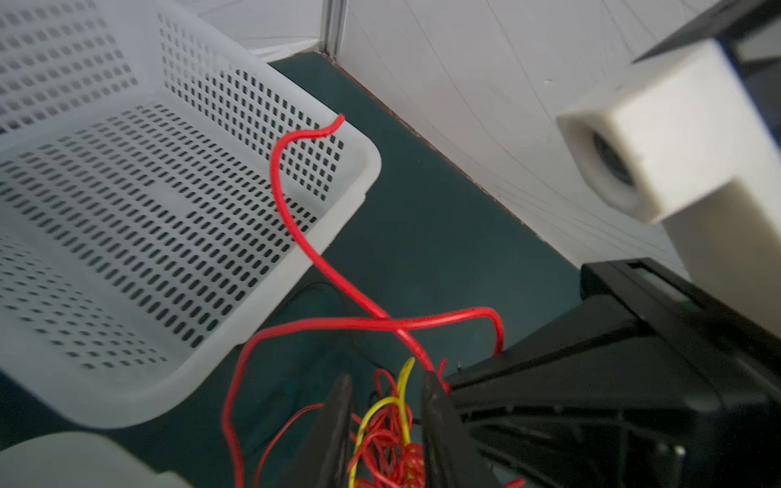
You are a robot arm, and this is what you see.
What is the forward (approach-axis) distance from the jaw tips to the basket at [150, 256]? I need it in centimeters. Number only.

16.3

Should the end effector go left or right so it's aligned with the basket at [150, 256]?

left

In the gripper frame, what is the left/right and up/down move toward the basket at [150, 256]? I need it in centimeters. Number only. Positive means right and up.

(-21.9, -4.6)

